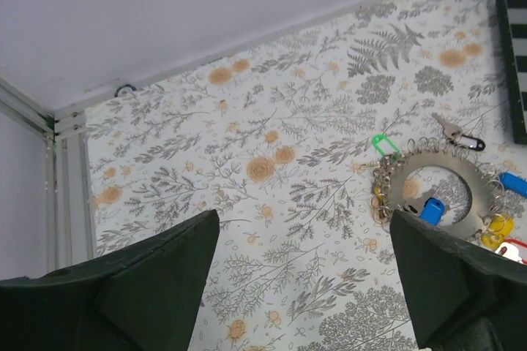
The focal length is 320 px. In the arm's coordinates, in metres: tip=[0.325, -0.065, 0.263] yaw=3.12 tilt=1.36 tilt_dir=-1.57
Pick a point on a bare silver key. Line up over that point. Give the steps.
Bare silver key: at (413, 204)
Spot straight below the gripper: (325, 293)
Error right in the image ≈ 0.115 m
Error up in the image ≈ 0.105 m
Image right, in the arm's axes = (cos(yaw), sin(yaw)) = (cos(3.12), sin(3.12)) = (-1.000, 0.022)
Image up, in the arm's axes = (-sin(yaw), cos(yaw)) = (-0.022, -1.000)
Move = error right × image right + error up × image up = 0.115 × (-1.000, 0.022) + 0.105 × (-0.022, -1.000) = (-0.117, -0.102) m
Goal = tip + move = (0.325, -0.065) + (-0.117, -0.102) = (0.208, -0.167) m
Length of the move = √((-0.117)² + (-0.102)²) = 0.155 m
Lined up to begin with (within 0.02 m)? 0.155 ≥ 0.02, so no
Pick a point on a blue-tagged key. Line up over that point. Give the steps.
Blue-tagged key: at (515, 184)
Spot straight below the gripper: (325, 293)
Error right in the image ≈ 0.247 m
Error up in the image ≈ 0.128 m
Image right, in the arm's axes = (cos(yaw), sin(yaw)) = (cos(3.12), sin(3.12)) = (-1.000, 0.022)
Image up, in the arm's axes = (-sin(yaw), cos(yaw)) = (-0.022, -1.000)
Move = error right × image right + error up × image up = 0.247 × (-1.000, 0.022) + 0.128 × (-0.022, -1.000) = (-0.250, -0.123) m
Goal = tip + move = (0.325, -0.065) + (-0.250, -0.123) = (0.075, -0.188) m
Length of the move = √((-0.250)² + (-0.123)²) = 0.279 m
Lined up to begin with (within 0.02 m)? 0.279 ≥ 0.02, so no
